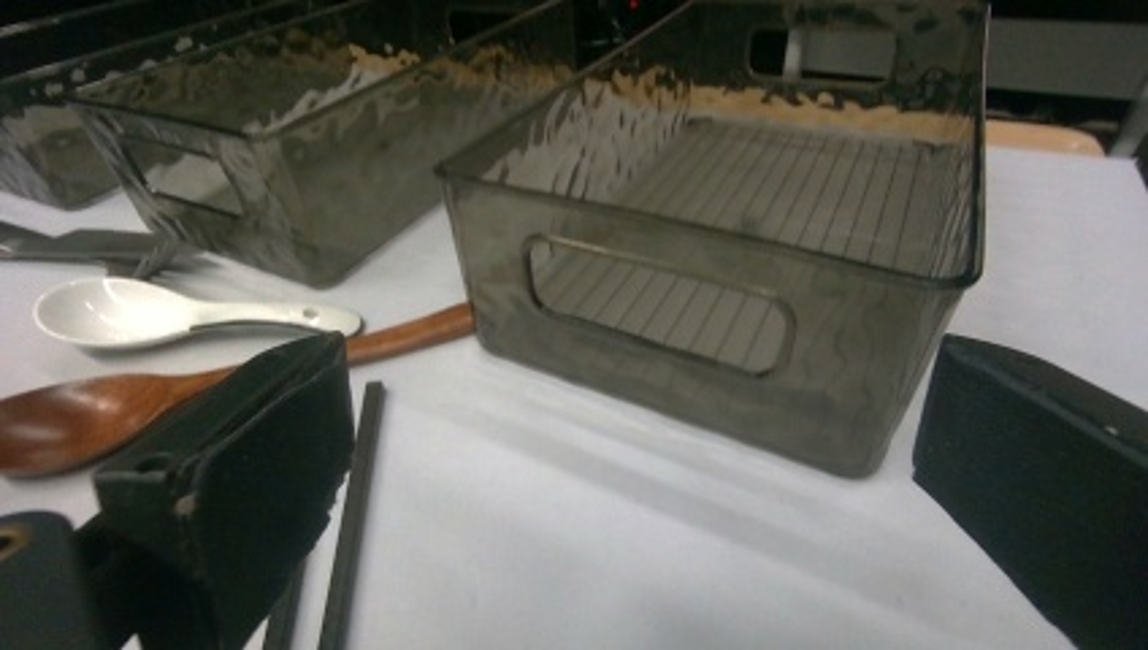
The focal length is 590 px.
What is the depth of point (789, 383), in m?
0.167
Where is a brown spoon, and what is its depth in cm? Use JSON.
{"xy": [69, 421], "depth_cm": 20.4}
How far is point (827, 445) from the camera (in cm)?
17.5
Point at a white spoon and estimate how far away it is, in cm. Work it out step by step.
Pixel: (101, 312)
Edges: (36, 312), (353, 312)
Size in the image = 353 - 36 = 317 px
Real size ~ 13.0 cm
Depth = focal length * real size / size in the image = 590 * 13.0 / 317 = 24.2 cm
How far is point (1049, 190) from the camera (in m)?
0.302
